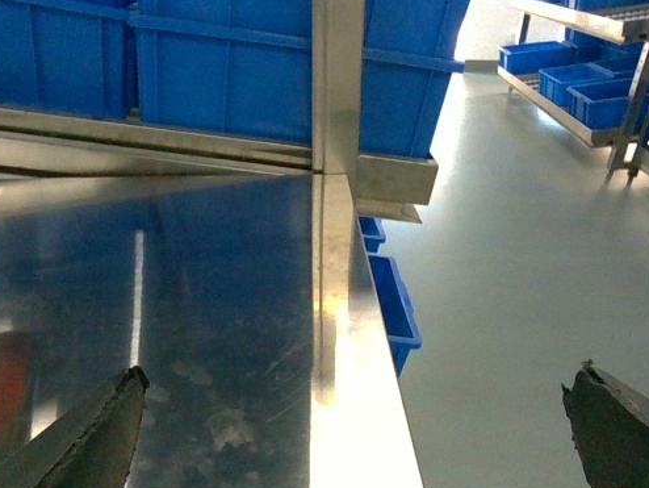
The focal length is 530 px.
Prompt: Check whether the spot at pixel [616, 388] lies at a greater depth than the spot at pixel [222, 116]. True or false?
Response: false

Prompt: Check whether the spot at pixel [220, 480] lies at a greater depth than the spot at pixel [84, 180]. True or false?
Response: false

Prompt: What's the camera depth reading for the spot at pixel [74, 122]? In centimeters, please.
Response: 75.9 cm

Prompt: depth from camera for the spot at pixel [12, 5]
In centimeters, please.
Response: 75.2 cm

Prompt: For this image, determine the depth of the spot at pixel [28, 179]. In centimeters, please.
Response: 74.6 cm

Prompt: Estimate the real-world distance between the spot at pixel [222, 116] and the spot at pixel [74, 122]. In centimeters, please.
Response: 21.5 cm

